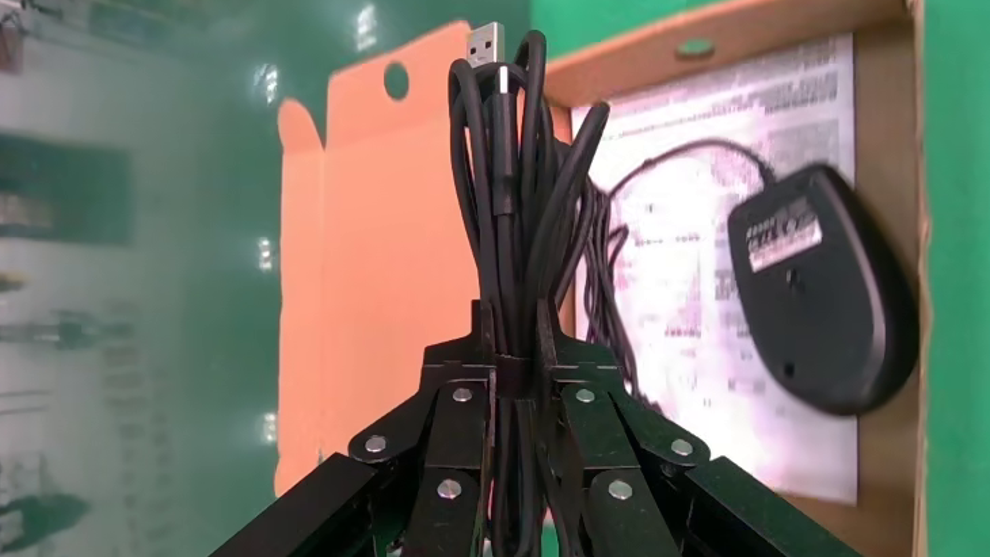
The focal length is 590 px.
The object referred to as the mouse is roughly 105mm long.
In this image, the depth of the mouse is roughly 247mm.
